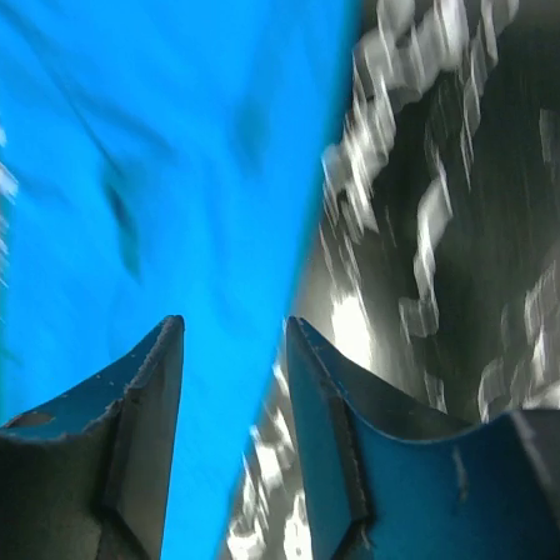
- How far to the left or right of where the gripper is pointing is the blue cloth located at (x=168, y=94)? Give it in mm. Roughly is fine. Number only. Use signs: + is right.
= -34
- Moving forward 100mm along where it's aimed, does the hand stay short of the blue cloth? Write 1 for yes and 0 for no.
= 1
